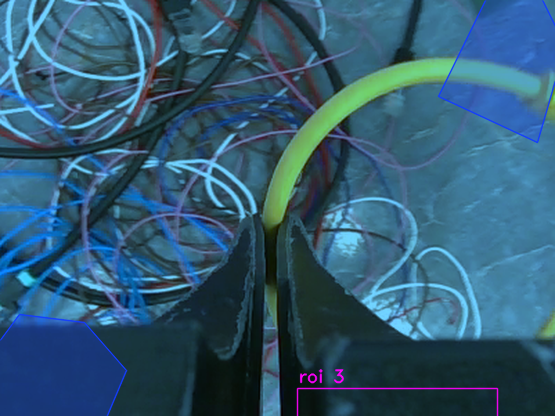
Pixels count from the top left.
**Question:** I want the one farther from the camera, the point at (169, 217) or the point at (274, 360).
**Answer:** The point at (169, 217)

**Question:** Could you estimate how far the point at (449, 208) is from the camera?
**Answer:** 0.336 meters

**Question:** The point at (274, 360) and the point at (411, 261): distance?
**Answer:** 0.256 meters

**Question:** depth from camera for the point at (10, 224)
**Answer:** 0.309 meters

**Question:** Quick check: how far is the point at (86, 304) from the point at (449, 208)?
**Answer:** 0.222 meters

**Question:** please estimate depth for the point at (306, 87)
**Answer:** 0.323 meters

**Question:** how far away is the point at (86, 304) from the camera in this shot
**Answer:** 0.310 meters

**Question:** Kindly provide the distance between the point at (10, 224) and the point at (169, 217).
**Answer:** 0.090 meters

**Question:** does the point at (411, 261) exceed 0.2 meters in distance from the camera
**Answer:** Yes

